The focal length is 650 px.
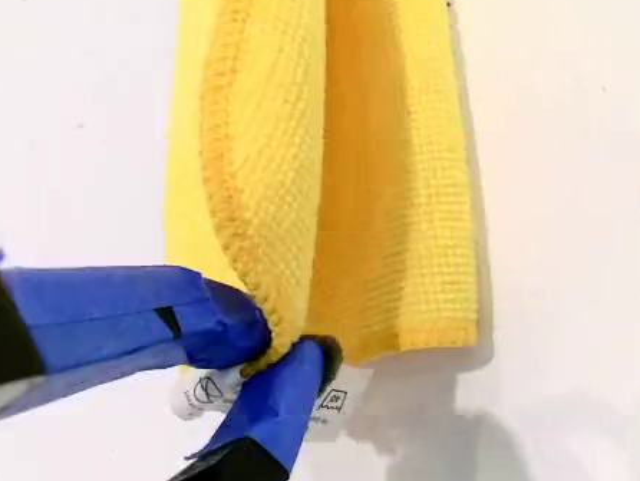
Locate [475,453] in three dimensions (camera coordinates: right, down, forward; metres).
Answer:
(0.041, 0.056, 0.165)

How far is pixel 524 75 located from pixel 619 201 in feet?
0.132

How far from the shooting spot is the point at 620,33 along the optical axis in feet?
0.473

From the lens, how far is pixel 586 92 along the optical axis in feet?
0.487

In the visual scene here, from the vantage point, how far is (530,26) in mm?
160

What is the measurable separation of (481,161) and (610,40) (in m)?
0.040

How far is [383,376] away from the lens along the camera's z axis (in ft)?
0.610

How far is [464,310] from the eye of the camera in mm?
161

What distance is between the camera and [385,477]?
184mm

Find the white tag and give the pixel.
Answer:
(208, 392)

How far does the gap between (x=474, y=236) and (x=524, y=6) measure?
58 millimetres

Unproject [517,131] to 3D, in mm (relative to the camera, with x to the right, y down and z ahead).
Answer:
(49, -27, 160)

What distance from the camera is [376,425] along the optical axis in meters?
0.187

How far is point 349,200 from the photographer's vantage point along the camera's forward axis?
0.582 feet
